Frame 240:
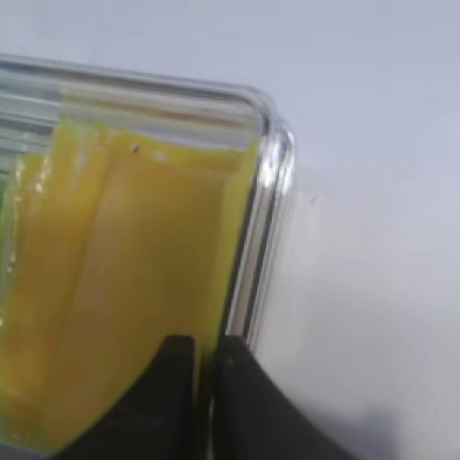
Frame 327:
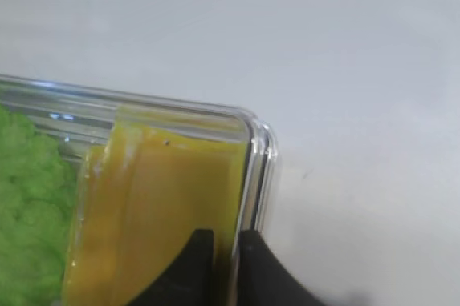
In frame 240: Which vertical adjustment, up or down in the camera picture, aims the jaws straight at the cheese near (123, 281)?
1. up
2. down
1.
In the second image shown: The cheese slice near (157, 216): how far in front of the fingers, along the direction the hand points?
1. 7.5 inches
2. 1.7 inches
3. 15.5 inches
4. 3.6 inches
2.
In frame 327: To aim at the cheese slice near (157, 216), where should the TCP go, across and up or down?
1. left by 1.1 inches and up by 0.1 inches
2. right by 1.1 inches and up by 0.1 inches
1.
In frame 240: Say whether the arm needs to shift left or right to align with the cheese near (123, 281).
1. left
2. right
1.
